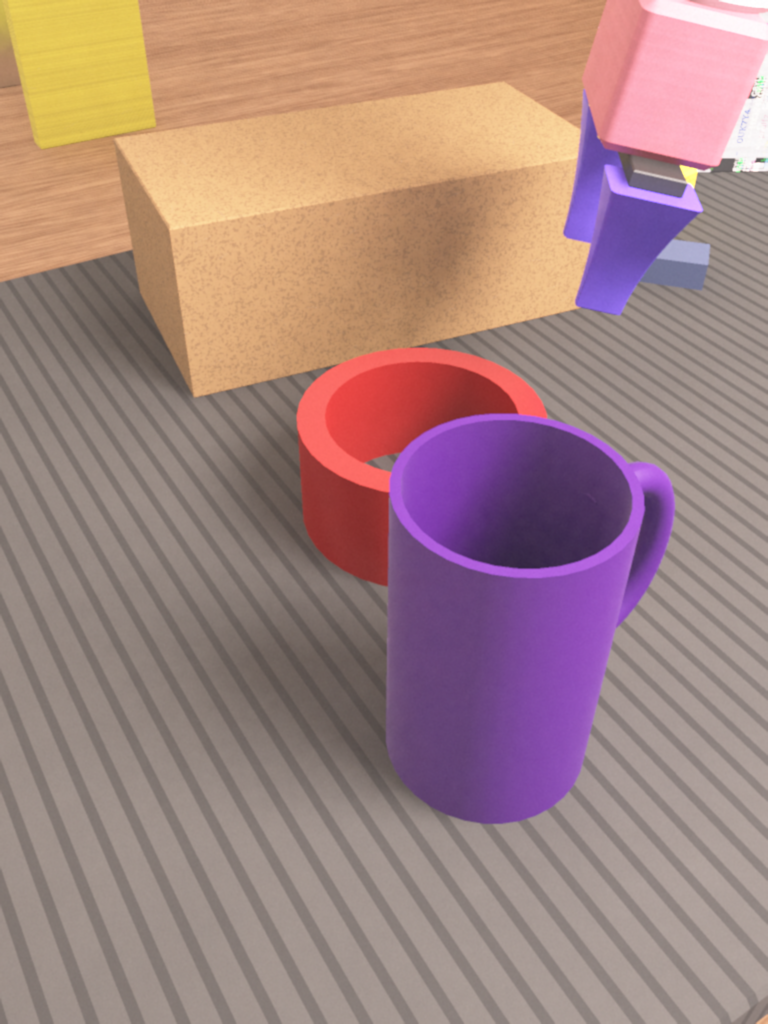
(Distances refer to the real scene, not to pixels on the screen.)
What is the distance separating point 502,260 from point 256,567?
8.53 inches

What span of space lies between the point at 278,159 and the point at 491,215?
0.11m

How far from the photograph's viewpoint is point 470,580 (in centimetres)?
23.6

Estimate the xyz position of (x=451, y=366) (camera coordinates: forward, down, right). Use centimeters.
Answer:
(41.0, -6.1, 2.8)

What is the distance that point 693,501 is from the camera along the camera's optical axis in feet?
1.37

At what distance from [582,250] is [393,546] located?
0.31m

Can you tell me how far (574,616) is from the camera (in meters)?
0.24

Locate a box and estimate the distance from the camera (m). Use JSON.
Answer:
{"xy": [350, 230], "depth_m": 0.451}

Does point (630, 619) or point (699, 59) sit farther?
point (630, 619)

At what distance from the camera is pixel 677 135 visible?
0.33 m

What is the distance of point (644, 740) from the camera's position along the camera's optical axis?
1.071 ft

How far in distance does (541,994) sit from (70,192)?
2.51 meters

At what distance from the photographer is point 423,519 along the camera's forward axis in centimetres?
29.0

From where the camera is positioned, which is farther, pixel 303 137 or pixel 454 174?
pixel 303 137

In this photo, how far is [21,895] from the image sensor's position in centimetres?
28.4

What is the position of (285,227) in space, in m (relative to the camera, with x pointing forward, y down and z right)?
(0.437, -0.127, -0.044)

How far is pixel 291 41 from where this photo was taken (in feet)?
11.15

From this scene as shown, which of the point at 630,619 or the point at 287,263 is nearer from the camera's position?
the point at 630,619
